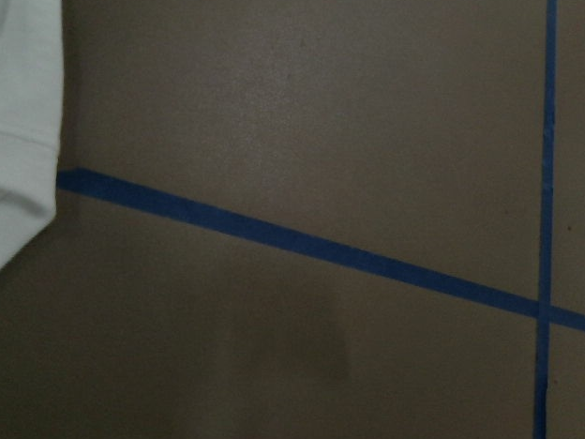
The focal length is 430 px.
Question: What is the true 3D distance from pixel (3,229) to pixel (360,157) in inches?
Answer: 6.0 inches

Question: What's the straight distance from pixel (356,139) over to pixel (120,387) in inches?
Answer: 5.9 inches

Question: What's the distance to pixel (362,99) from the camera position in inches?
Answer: 8.8 inches

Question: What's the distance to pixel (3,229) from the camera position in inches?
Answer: 5.8 inches

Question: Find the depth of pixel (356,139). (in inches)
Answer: 8.5 inches

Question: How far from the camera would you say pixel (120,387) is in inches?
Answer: 6.1 inches

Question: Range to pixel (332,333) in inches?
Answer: 7.5 inches

